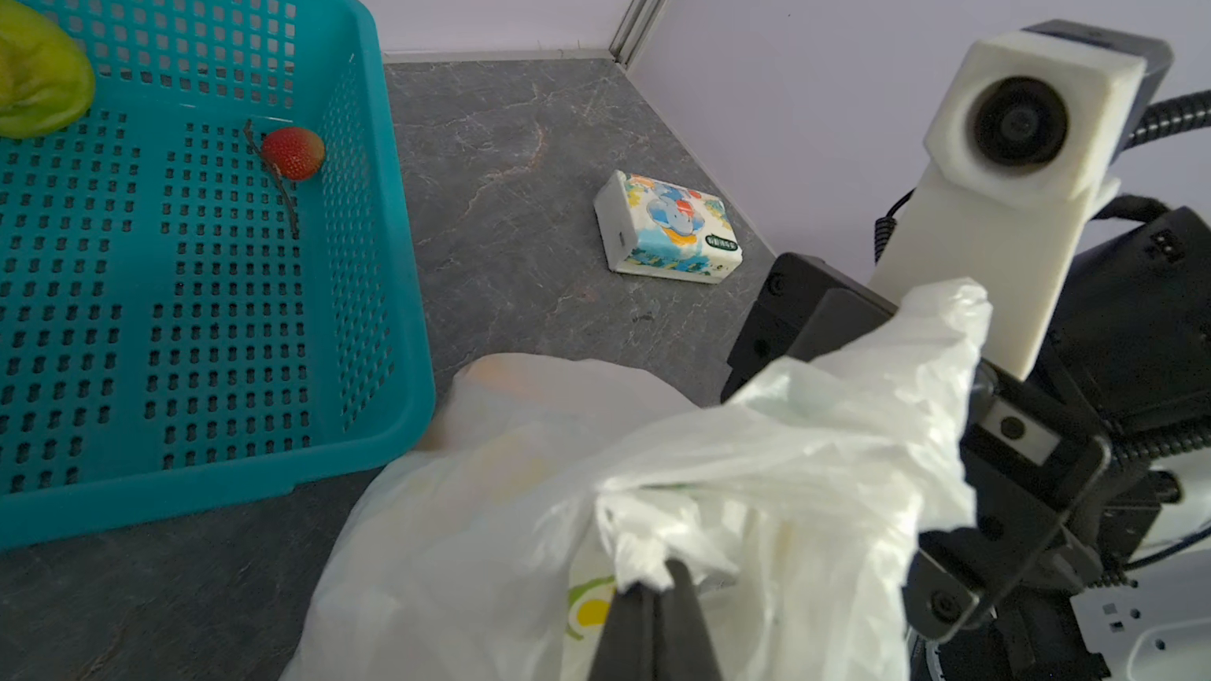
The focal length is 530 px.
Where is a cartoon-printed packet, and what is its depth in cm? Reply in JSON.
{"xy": [666, 228], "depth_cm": 52.5}
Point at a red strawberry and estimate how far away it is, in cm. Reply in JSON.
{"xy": [294, 146], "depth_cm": 39.3}
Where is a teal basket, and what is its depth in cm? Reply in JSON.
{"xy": [147, 352], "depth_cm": 30.8}
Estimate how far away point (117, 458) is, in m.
0.28
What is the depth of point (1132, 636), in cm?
35.6
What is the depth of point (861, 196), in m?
0.69
